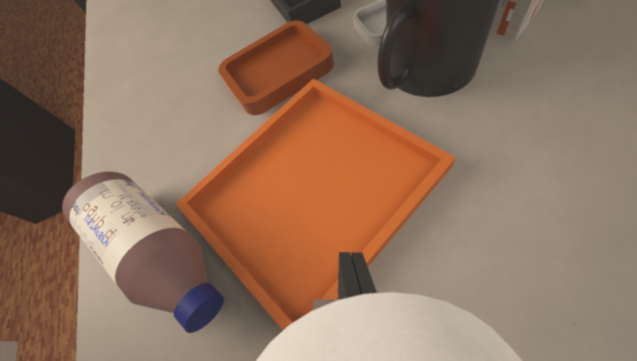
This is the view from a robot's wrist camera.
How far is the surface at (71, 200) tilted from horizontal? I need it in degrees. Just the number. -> 18
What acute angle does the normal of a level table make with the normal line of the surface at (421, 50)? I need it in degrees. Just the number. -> 90
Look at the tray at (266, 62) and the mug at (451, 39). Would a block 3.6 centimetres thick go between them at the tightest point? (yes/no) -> Yes
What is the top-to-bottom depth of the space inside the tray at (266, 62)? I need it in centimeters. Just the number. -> 1.0
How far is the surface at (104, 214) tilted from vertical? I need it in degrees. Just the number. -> 85
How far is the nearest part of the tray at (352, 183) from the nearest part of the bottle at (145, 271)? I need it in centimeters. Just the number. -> 0.7
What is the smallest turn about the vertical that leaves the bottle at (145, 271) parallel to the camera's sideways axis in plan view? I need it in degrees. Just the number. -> 39
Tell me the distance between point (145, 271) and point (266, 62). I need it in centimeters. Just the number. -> 25.3
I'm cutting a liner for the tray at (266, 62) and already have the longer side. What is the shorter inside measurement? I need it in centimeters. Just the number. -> 7.0
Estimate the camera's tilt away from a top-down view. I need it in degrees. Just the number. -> 31
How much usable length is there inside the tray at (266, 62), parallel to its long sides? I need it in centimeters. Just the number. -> 9.8
